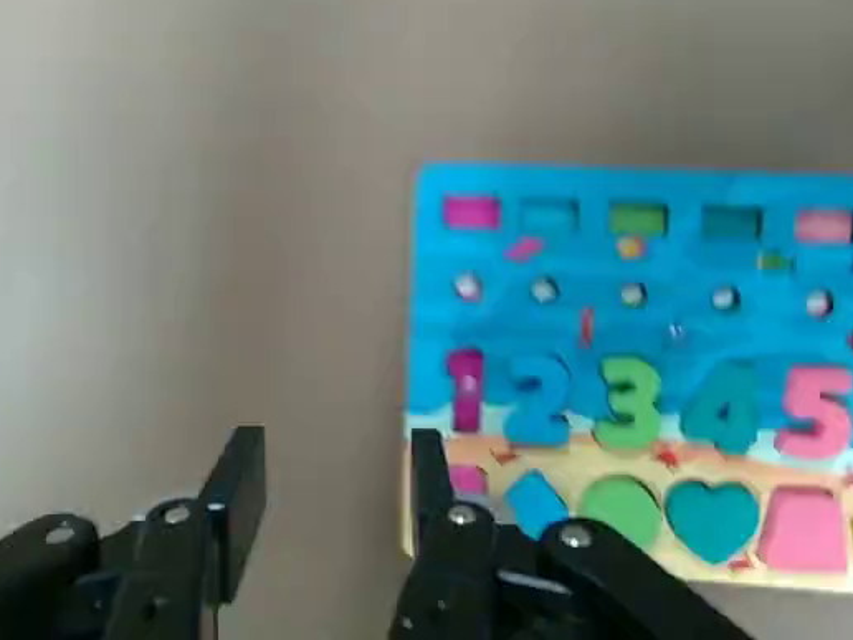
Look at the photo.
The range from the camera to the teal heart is 27.5 centimetres.
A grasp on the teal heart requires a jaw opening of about 3.7 centimetres.
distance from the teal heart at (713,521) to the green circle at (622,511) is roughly 3.9 centimetres
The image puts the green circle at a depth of 27.9 centimetres.
